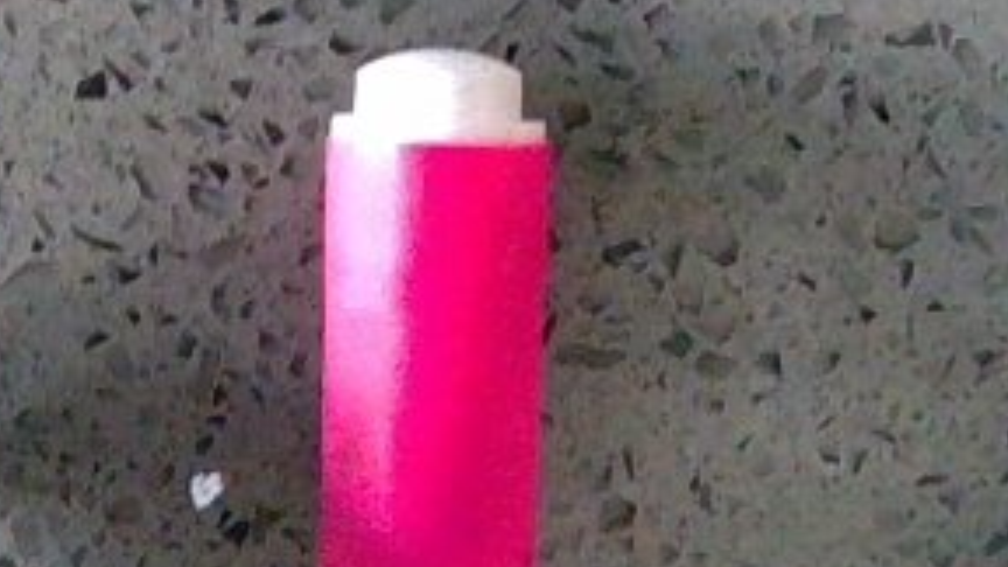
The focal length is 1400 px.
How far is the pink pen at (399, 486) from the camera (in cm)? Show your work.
Real size ≈ 1.4 cm
Opposite edges: (324, 485), (538, 489)
Size in pixels = √((538 − 324)² + (489 − 485)²) = 214 px
Depth = focal length × real size ÷ size in pixels = 1400 × 1.4 ÷ 214 = 9.2 cm
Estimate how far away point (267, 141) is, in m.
0.103
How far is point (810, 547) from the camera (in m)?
0.101
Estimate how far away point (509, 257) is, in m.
0.092
